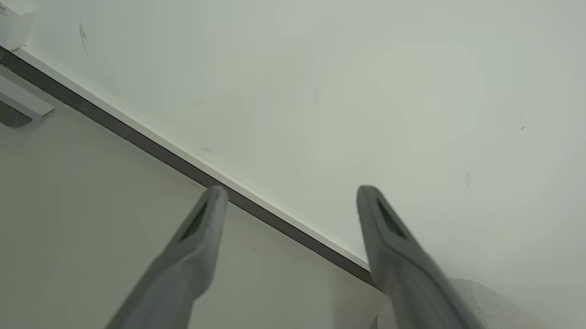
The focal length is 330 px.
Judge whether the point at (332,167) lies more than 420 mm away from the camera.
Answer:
yes
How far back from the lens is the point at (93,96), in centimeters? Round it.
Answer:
around 73 cm
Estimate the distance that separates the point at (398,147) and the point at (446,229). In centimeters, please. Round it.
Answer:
around 30 cm
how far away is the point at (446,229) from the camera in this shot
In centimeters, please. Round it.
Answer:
around 89 cm
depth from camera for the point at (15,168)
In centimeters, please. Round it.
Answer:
around 56 cm
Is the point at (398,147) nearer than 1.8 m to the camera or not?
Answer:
yes
